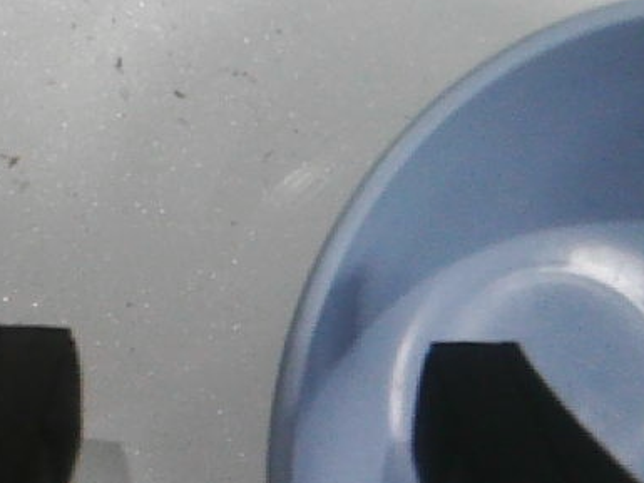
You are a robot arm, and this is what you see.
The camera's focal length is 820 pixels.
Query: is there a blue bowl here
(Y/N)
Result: Y
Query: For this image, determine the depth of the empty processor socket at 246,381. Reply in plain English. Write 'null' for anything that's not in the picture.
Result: null
